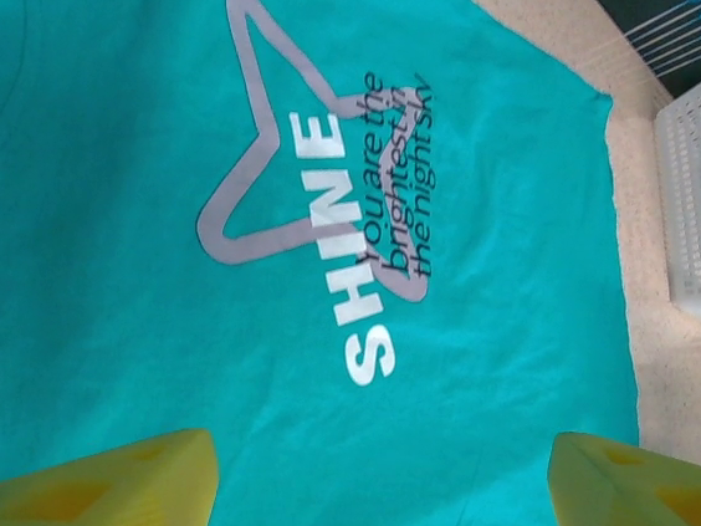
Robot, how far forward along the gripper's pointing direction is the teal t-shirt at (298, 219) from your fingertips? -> Approximately 156 mm.
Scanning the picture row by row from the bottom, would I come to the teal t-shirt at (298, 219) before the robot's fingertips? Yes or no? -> No.
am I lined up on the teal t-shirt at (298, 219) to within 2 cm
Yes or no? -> No.
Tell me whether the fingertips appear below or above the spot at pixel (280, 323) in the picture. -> Below.
